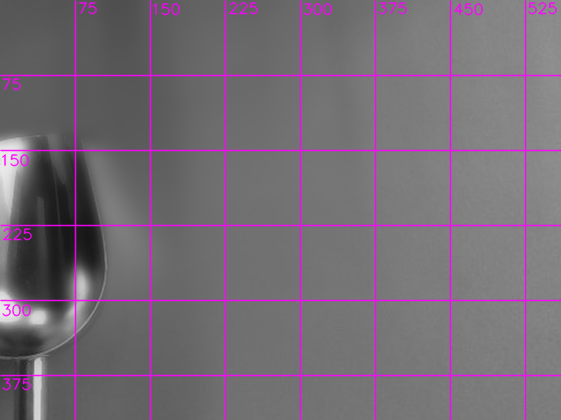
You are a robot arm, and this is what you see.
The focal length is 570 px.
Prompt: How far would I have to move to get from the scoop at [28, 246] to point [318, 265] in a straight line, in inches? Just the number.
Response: 7

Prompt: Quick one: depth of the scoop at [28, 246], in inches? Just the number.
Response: 14

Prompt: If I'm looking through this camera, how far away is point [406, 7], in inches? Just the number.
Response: 16

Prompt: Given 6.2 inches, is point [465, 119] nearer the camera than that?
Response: no

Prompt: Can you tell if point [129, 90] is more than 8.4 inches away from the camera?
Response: yes

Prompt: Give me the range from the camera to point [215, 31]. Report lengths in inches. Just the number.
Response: 15

